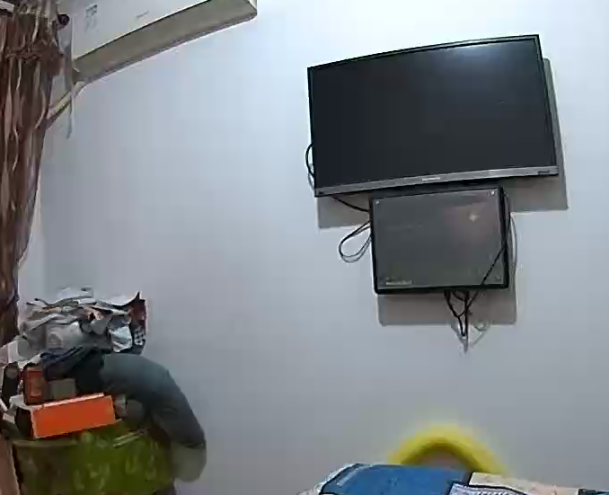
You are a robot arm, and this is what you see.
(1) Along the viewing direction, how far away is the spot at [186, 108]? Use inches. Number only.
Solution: 81.5
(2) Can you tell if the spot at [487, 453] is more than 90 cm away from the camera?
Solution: yes
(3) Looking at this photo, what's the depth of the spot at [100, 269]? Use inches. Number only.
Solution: 86.2
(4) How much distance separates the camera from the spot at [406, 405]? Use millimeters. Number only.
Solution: 1639
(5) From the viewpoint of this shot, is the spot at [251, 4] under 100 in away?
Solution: yes
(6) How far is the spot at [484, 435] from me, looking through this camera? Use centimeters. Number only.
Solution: 153.0
